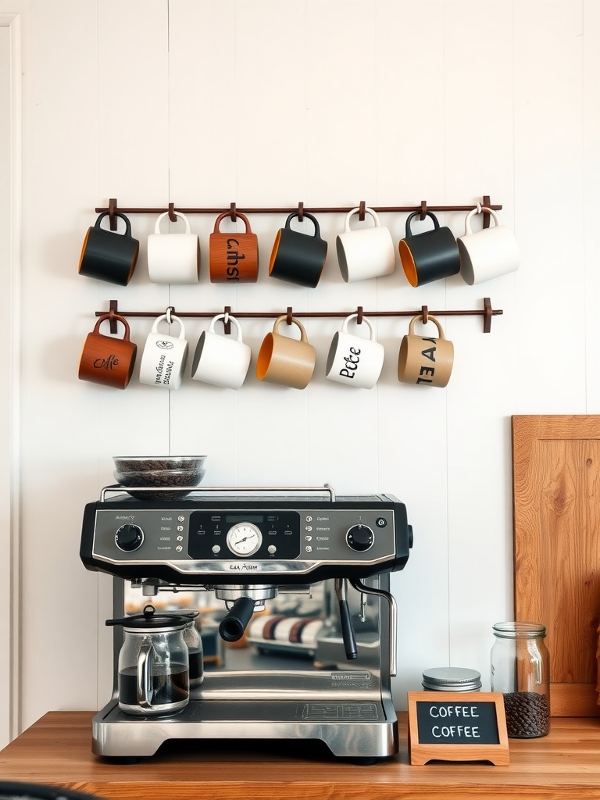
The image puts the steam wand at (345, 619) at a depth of 1.54m.
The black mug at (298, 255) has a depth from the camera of 1.71m.
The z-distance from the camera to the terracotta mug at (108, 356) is 1.72m.
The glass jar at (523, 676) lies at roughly 1.65m from the camera.
